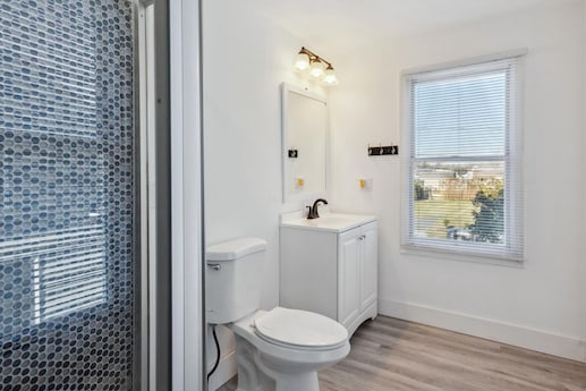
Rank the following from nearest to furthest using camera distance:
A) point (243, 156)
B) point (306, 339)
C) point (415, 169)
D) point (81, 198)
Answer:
point (81, 198)
point (306, 339)
point (243, 156)
point (415, 169)

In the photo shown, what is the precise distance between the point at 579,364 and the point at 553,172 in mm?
1229

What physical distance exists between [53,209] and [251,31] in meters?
1.92

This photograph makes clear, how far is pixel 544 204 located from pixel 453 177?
0.60 metres

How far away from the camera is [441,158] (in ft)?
8.91

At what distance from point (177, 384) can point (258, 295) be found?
129cm

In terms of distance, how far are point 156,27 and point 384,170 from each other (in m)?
2.48

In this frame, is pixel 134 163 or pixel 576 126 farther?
pixel 576 126

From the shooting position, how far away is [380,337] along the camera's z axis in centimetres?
263

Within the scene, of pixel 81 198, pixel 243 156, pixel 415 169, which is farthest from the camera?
pixel 415 169

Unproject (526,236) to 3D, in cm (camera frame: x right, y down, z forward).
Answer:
(163, 28, 246)

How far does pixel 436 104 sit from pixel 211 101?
178 centimetres

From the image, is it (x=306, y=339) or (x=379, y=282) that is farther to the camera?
(x=379, y=282)

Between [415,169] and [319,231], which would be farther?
[415,169]

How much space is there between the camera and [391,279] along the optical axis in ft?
9.73

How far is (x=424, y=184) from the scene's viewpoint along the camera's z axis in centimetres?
282

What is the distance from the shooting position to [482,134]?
2562 mm

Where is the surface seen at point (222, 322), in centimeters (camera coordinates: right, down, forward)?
(-37, 66, 184)

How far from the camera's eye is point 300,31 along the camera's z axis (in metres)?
2.67

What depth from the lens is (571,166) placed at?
229 centimetres

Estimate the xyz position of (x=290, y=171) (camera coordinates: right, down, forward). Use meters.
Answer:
(-0.02, -0.19, 2.66)

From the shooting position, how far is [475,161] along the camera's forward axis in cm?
259

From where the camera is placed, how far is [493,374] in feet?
7.05
